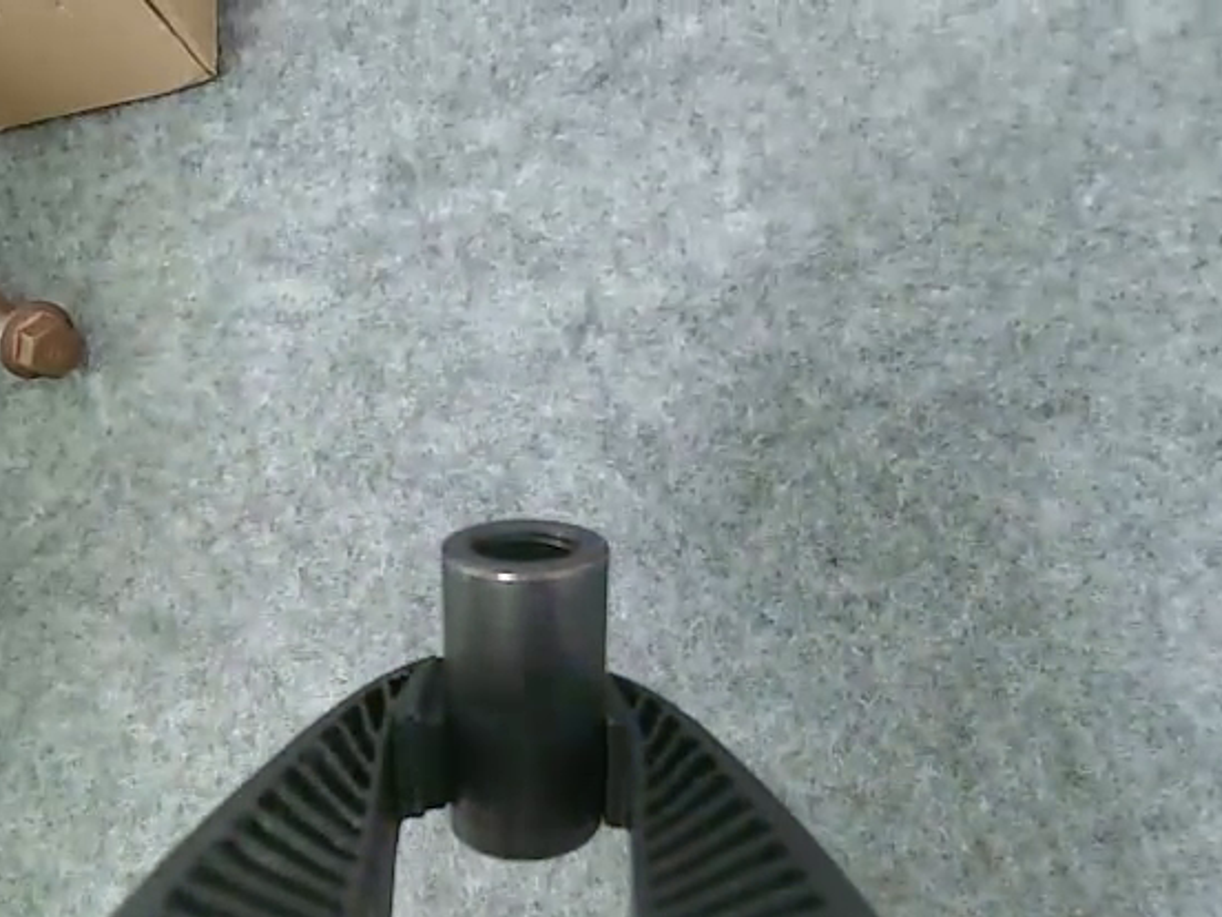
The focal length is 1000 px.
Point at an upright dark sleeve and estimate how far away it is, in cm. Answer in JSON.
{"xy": [523, 665], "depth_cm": 11.7}
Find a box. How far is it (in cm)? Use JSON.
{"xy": [7, 58], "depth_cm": 25.3}
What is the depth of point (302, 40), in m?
0.275
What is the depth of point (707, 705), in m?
0.220
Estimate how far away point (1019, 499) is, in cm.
21.8
